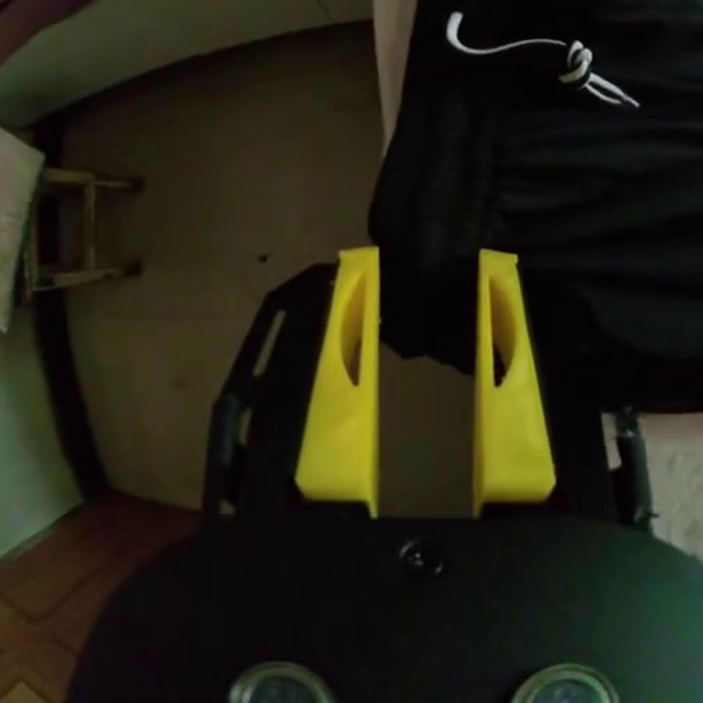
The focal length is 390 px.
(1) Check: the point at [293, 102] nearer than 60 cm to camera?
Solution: No
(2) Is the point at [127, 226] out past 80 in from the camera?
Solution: No
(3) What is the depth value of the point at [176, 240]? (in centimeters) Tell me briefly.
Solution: Relative to the camera, the point at [176, 240] sits at a depth of 133.5 cm.
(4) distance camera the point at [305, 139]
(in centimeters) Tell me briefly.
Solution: Relative to the camera, the point at [305, 139] sits at a depth of 111.1 cm.
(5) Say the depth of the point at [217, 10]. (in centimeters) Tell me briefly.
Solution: The distance from the camera to the point at [217, 10] is 69.2 cm.
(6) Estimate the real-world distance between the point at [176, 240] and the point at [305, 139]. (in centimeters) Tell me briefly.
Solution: Going straight from the point at [176, 240] to the point at [305, 139] covers 60.5 cm.
